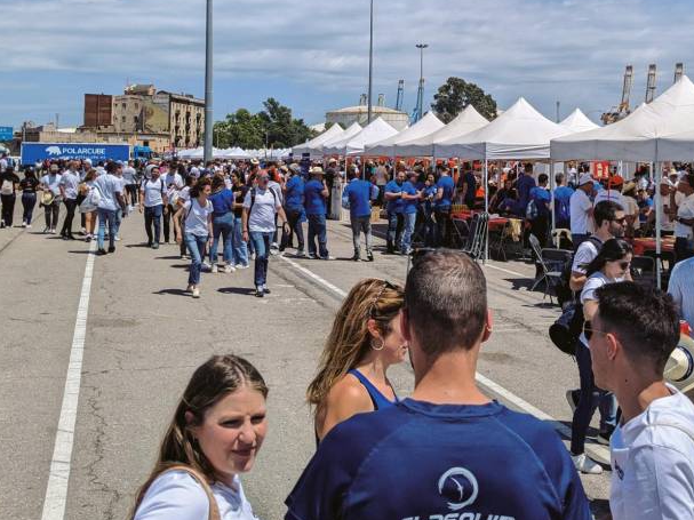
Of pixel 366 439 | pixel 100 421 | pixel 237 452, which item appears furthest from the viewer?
pixel 100 421

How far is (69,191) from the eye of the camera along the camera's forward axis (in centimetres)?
2307

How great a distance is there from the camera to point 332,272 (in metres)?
17.6

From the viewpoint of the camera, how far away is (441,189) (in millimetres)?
21385

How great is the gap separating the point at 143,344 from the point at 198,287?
4.12 m

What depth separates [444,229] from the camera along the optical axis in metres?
22.0

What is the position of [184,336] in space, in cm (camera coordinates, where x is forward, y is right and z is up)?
(1101, -186, -88)

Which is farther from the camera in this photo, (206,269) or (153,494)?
(206,269)

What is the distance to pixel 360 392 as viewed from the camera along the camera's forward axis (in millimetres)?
3345

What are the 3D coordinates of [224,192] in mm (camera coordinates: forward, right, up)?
(15711, -1999, 1102)

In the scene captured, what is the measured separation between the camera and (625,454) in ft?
8.93

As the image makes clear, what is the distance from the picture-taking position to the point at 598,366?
118 inches

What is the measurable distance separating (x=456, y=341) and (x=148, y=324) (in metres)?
9.80

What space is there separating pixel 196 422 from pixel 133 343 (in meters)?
8.19

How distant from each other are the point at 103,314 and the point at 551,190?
11056 mm

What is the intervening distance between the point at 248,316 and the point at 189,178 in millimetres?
8585

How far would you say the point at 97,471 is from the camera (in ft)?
20.1

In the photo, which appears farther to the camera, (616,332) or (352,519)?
(616,332)

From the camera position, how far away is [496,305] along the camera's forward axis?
46.4 ft

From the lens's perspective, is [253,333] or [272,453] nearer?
[272,453]

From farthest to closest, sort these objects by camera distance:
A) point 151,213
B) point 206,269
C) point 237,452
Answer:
point 151,213 > point 206,269 > point 237,452

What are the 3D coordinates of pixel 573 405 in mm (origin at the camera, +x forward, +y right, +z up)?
(6707, 1563, -1003)

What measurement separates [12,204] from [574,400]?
21132mm
